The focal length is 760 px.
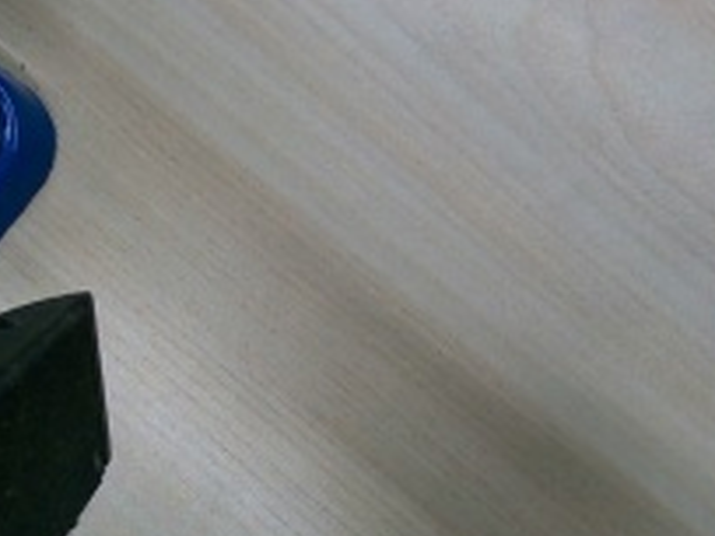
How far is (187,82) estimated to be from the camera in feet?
0.509

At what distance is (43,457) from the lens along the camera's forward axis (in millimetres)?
79

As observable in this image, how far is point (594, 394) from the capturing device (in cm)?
13.8

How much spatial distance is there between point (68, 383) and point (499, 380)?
8.2cm

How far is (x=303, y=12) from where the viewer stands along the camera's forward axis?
0.154 metres

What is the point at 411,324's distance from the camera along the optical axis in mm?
144

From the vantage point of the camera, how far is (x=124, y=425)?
14.8 centimetres

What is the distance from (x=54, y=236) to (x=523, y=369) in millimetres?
96

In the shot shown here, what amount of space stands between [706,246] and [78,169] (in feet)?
0.404

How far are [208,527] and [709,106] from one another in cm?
12.4

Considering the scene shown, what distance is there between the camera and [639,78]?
0.144m

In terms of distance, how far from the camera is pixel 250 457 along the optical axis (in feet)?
0.473

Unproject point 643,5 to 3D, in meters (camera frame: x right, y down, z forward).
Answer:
(0.056, -0.051, 0.146)

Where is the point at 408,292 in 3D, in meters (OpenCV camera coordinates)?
(0.010, 0.005, 0.145)

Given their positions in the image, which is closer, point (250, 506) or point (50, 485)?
point (50, 485)

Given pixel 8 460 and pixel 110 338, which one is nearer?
pixel 8 460

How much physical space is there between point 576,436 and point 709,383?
0.086ft

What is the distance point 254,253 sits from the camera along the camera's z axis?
14.9 centimetres

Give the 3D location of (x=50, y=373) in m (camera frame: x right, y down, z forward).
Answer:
(-0.032, 0.011, 0.080)

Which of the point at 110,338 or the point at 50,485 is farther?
the point at 110,338

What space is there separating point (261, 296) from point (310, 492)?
0.038m
